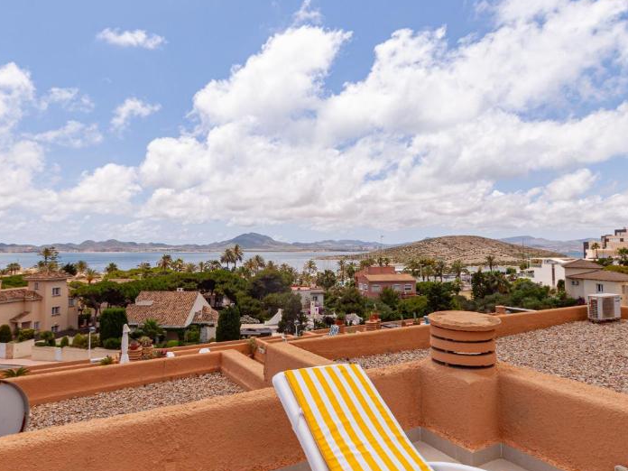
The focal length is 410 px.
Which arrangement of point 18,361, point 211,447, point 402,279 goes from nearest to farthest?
point 211,447, point 18,361, point 402,279

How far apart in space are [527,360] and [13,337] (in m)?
38.3

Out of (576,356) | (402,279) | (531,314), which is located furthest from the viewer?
(402,279)

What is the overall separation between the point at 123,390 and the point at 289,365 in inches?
147

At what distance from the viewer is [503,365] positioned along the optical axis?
3.78m

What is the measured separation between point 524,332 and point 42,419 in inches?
341

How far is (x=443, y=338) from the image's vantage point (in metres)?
3.67

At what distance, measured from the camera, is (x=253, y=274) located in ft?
217

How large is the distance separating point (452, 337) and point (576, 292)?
4510 centimetres

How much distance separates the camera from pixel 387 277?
2500 inches

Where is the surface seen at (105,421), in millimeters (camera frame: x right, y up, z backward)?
(-1271, -1126, -2461)

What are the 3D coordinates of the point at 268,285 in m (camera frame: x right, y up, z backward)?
(-6.51, -6.92, -56.62)

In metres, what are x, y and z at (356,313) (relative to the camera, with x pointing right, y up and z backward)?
(4.75, -8.88, -47.17)

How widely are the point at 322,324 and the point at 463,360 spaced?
41.1 meters

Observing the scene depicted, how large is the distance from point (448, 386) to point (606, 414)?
3.63ft

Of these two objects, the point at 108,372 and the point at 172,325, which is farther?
the point at 172,325

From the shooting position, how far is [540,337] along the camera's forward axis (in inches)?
316

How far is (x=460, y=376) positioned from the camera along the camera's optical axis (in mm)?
3510

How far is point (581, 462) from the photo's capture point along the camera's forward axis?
2.99 m

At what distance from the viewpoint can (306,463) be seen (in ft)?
10.4

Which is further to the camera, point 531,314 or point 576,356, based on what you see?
point 531,314

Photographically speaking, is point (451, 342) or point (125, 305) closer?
point (451, 342)

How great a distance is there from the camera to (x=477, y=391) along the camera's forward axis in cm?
346
